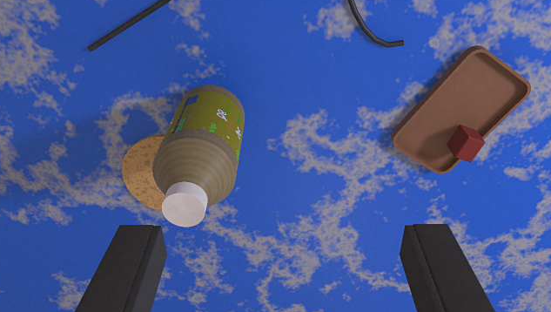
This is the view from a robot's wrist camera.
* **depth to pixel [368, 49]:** 39.3 cm
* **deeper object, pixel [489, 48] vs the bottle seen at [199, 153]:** Pixel [489, 48]
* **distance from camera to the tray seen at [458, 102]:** 41.6 cm
